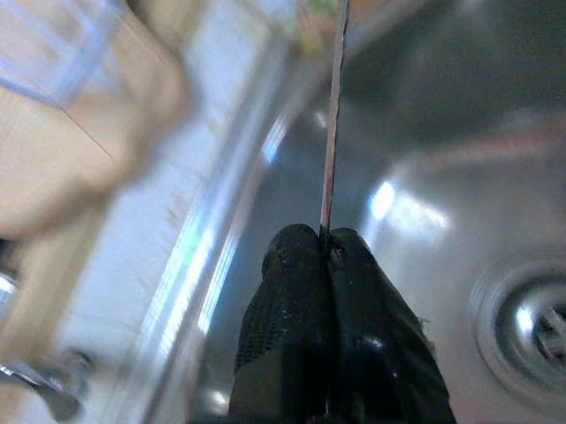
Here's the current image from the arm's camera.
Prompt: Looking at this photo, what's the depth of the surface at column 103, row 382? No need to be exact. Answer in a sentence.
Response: The camera's distance to the surface at column 103, row 382 comes out to 0.37m.

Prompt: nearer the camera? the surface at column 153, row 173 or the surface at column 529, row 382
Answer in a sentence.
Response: Comparing the surface at column 153, row 173 with the surface at column 529, row 382, the nearer to the camera is the surface at column 529, row 382.

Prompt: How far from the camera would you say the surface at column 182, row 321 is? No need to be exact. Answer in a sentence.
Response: From the viewpoint of this photo, the surface at column 182, row 321 is 0.37m away.

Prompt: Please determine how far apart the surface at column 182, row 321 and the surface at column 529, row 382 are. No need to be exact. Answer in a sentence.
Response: The Euclidean distance from the surface at column 182, row 321 to the surface at column 529, row 382 measures 0.30m.

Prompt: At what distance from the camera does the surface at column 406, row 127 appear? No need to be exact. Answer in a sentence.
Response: From the lens, the surface at column 406, row 127 is about 0.35m away.

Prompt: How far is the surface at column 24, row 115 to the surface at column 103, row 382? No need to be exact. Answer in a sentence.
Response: The straight-line distance between the surface at column 24, row 115 and the surface at column 103, row 382 is 0.28m.

